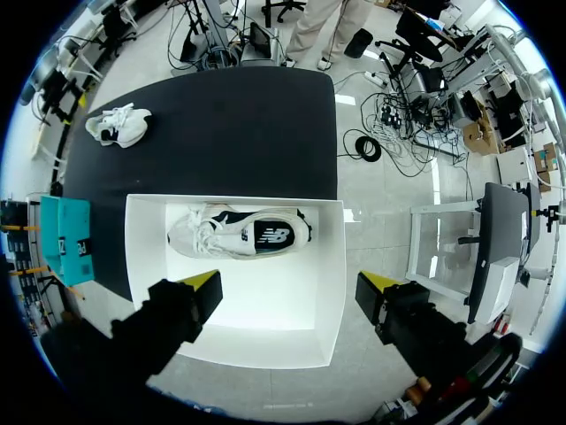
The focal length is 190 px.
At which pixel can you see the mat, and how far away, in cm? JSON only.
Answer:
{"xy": [231, 124], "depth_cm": 40.2}

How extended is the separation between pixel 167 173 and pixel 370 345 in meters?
1.73

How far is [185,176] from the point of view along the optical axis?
1.275ft

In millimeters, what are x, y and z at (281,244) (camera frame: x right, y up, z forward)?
(-14, -71, 340)

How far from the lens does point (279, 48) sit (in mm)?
988

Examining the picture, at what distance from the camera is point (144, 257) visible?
0.946 feet

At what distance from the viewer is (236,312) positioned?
1.223ft

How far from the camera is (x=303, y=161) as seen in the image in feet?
1.33

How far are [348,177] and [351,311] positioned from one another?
3.088ft

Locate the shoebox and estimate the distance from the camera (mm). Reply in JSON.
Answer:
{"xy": [329, 266], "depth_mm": 317}

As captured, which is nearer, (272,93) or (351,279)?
(272,93)

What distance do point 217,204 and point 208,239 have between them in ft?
0.29

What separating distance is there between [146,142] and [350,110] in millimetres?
1322

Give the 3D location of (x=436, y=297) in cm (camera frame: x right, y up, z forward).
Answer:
(139.8, -86.9, 119.1)

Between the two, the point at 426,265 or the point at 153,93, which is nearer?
the point at 153,93

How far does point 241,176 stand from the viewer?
396 mm

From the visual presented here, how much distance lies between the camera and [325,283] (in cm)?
33.9

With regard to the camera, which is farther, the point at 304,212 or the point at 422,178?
the point at 422,178

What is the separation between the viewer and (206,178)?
15.40 inches

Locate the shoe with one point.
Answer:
[118,127]
